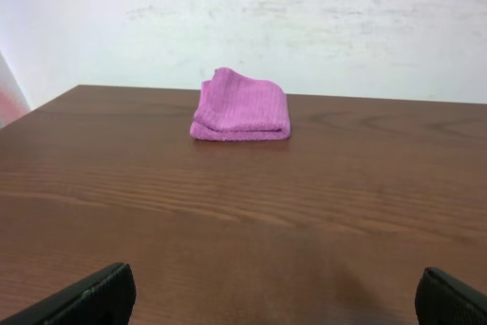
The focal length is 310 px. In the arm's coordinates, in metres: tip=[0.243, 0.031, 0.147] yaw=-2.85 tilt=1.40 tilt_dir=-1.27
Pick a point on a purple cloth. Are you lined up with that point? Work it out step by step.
Purple cloth: pixel (242, 110)
Where the gripper would land if it went straight down: below the image
Error right in the image ~ -0.050 m
Error up in the image ~ 0.390 m
Image right, in the arm's axes = (cos(yaw), sin(yaw)) = (cos(-2.85), sin(-2.85)) = (-0.958, -0.287)
Image up, in the arm's axes = (-sin(yaw), cos(yaw)) = (0.287, -0.958)
Move = error right * image right + error up * image up = -0.050 * (-0.958, -0.287) + 0.390 * (0.287, -0.958) = (0.160, -0.359) m
New position = tip + move = (0.243, 0.031) + (0.160, -0.359) = (0.403, -0.328) m
Distance to move = sqrt(0.160**2 + (-0.359)**2) = 0.393 m
Lined up (within 0.02 m)? 0.393 >= 0.02, so no
